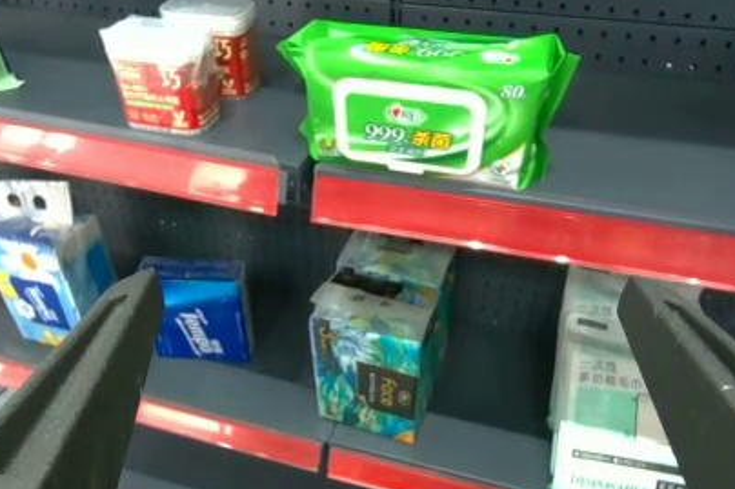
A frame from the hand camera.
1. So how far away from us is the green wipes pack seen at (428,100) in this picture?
42.4 cm
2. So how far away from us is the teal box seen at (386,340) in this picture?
63.8 cm
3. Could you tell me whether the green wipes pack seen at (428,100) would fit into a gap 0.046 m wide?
nope
